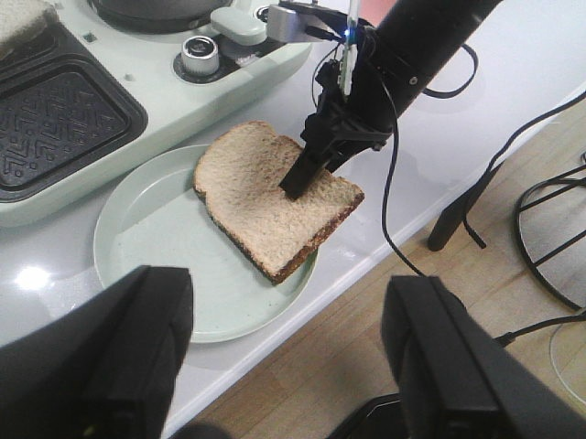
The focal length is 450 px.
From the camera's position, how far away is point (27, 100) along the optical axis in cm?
38.6

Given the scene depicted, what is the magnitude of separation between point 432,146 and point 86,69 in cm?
34.9

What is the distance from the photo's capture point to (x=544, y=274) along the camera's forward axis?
1340mm

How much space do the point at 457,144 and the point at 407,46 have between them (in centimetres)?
21.3

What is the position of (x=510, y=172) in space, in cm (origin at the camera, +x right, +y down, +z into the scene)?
(74.3, -9.2, 155.0)

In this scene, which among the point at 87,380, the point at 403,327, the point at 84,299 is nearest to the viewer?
the point at 87,380

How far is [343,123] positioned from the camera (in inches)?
12.81

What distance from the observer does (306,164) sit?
0.361 metres

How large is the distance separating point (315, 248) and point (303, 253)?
12 mm

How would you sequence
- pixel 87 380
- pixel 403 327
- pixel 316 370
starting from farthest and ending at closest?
pixel 316 370, pixel 403 327, pixel 87 380

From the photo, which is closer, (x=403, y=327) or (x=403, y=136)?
(x=403, y=327)

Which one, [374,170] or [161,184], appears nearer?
[161,184]

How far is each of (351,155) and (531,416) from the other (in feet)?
0.997

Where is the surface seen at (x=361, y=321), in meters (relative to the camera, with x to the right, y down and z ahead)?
(0.176, 0.320, 1.177)

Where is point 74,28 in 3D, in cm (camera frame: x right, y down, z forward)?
(-21.0, -16.3, 43.4)

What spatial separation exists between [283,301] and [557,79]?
452mm

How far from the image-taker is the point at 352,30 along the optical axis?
292mm

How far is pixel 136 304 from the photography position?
9.5 cm

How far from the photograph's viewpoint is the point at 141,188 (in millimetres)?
399

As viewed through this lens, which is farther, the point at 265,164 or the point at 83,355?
the point at 265,164

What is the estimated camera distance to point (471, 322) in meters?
0.092

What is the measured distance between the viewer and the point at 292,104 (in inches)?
19.50

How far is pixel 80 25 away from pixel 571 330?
4.523 feet
